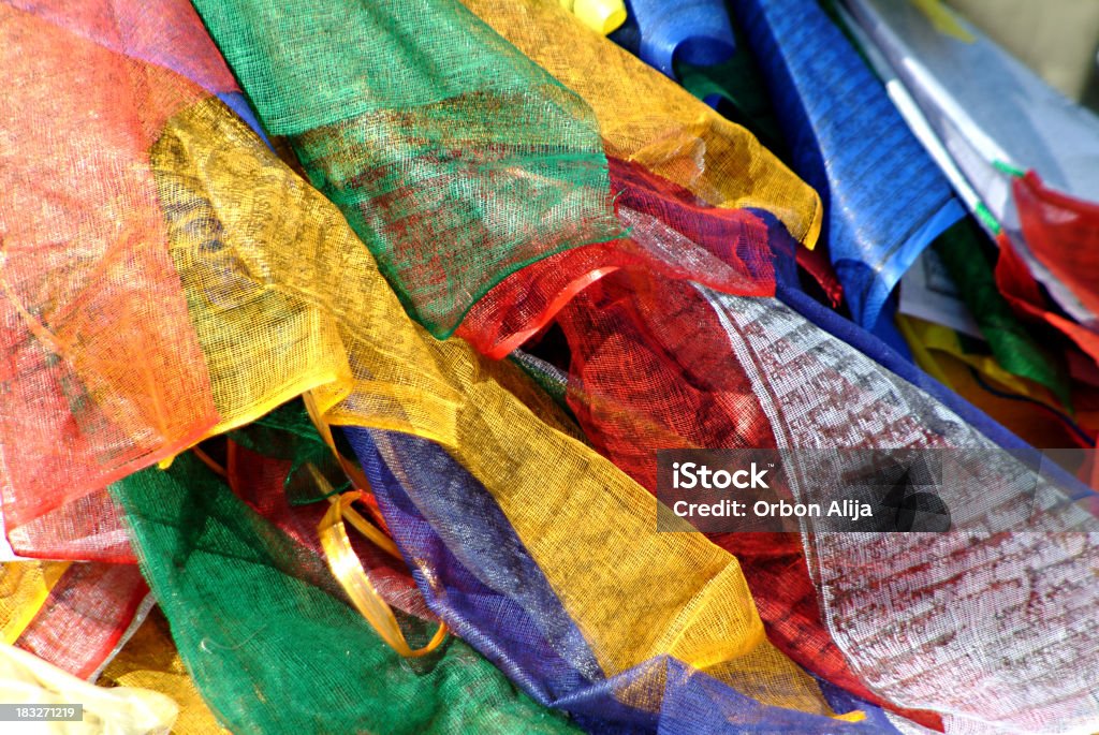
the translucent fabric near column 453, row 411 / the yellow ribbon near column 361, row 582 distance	80 mm
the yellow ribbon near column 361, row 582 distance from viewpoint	560 mm
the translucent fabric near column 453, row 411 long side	321 mm
